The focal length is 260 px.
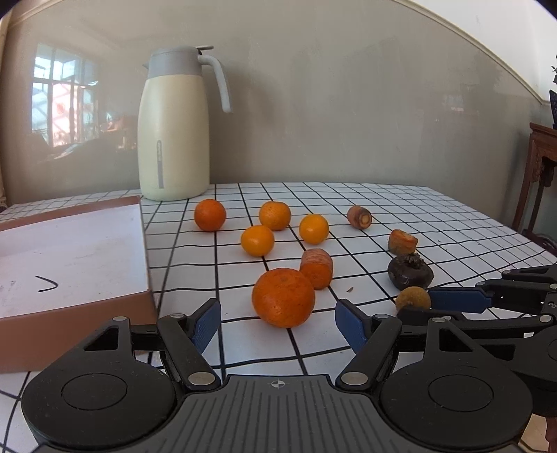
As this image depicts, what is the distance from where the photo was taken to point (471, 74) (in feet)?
1.832

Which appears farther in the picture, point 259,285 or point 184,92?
point 184,92

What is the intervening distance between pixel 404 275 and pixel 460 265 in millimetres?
125

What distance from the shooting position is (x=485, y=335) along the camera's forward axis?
0.242 feet

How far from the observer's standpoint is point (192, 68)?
35.2 cm

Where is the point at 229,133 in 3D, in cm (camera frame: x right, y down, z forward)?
(-10.4, -23.3, 52.6)

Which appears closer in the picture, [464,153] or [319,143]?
[319,143]

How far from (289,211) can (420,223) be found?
0.749 feet

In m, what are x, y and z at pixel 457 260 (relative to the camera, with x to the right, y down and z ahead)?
(0.226, 0.025, 0.273)

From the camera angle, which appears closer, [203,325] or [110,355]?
[110,355]

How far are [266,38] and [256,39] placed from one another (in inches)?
0.90

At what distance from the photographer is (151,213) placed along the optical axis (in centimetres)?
37.1

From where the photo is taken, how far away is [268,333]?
0.561ft

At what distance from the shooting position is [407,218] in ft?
1.325

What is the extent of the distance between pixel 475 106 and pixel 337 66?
0.550 metres

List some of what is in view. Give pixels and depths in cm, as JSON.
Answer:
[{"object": "cream thermos jug", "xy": [174, 125], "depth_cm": 37.0}, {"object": "large orange", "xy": [283, 297], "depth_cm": 16.0}, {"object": "brown shallow box", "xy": [70, 254], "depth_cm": 23.1}]

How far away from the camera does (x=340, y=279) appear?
0.236 m

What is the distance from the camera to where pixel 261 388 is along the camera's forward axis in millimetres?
57
